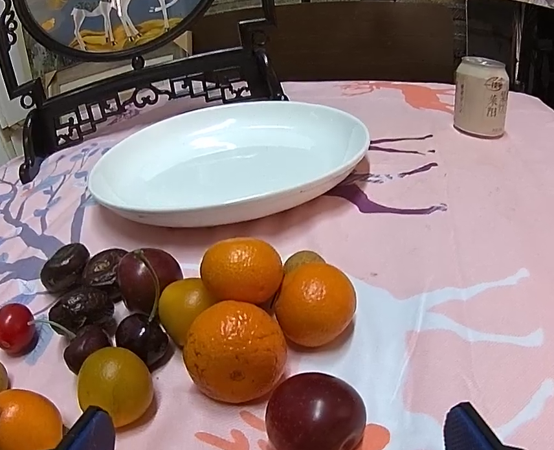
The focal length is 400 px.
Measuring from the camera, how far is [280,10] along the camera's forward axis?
111.7 cm

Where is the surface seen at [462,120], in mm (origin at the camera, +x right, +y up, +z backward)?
(215, 131, -424)

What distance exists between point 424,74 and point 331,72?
0.285m

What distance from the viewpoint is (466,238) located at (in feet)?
0.817

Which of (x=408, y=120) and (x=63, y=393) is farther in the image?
(x=408, y=120)

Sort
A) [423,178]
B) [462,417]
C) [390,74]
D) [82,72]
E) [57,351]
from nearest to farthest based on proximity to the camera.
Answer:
[462,417]
[57,351]
[423,178]
[390,74]
[82,72]

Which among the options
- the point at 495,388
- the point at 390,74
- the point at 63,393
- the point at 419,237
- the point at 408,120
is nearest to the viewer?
the point at 495,388

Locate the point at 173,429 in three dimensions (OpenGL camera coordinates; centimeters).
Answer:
(-4.6, -8.9, -15.5)

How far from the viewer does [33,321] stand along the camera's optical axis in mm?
212

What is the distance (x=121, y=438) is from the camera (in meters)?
0.151

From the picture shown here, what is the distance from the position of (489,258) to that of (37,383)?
0.937 feet

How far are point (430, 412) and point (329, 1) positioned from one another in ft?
3.946

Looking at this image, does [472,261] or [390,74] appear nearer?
[472,261]

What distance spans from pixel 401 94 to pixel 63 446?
610mm

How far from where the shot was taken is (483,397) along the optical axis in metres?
0.148

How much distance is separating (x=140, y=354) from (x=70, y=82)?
4.929 feet

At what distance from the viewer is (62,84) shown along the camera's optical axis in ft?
4.399

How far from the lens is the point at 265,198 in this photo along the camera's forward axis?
25.4 centimetres

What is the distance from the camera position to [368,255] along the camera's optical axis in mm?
247

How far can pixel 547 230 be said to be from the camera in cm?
24.6

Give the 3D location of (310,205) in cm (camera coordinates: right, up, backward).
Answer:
(2.6, 1.5, -30.8)

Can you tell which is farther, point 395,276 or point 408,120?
point 408,120

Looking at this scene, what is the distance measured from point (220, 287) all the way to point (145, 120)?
474 millimetres
